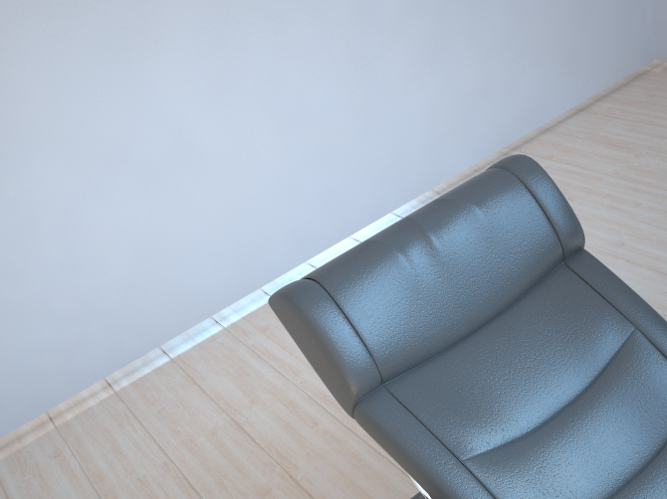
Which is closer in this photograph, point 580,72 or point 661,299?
point 661,299

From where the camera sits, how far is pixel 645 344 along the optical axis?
1957 millimetres

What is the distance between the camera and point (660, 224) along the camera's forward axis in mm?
3472

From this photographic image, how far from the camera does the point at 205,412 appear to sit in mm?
3298

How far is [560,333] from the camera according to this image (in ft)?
6.58

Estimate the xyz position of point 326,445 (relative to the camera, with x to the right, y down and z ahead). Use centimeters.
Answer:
(-2, 64, 294)

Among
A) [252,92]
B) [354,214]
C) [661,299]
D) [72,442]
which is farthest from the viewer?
[354,214]

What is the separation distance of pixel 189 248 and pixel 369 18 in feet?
4.12

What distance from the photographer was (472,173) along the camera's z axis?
4.36 m

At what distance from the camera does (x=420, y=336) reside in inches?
76.7

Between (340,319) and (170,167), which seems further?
(170,167)

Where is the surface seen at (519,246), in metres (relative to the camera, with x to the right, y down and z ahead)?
(0.44, -0.01, 2.06)

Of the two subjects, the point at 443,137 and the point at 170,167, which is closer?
the point at 170,167

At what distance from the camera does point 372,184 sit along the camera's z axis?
13.3 feet

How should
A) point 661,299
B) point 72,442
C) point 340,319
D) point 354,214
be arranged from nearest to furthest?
1. point 340,319
2. point 661,299
3. point 72,442
4. point 354,214

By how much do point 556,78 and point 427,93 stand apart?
843mm

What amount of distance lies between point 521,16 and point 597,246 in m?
1.38

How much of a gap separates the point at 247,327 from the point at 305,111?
944mm

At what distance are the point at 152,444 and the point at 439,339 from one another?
1.60 meters

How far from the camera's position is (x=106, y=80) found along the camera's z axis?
3.30 meters

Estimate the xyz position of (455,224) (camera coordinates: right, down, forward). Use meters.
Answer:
(0.28, -0.06, 2.03)

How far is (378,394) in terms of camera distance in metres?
1.90

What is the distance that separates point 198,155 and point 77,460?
123 cm
